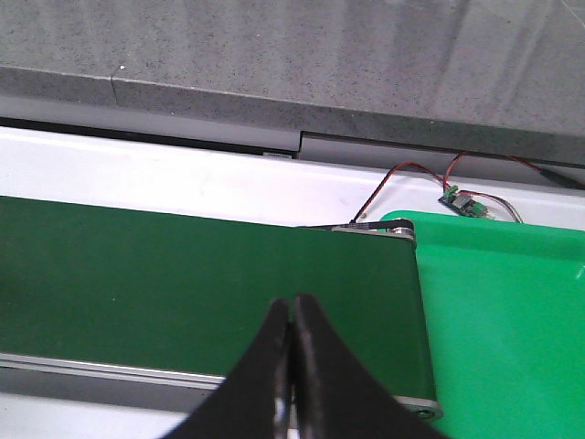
- nearer of point (377, 54) and the bright green tray @ (503, 312): bright green tray @ (503, 312)
- 3D distance between the bright green tray @ (503, 312) and point (377, 54) (cm): 37.9
- greater camera distance (point (58, 99), point (579, 305)): point (58, 99)
- line length point (22, 373) to point (158, 69) (cm): 36.3
- less depth (point (79, 112) vs point (22, 373)): point (22, 373)
- point (158, 69) camera range (cm): 54.7
- sensor-to-point (148, 388) distance (cm): 32.6
- point (58, 99)–point (579, 305) distance (cm): 62.1
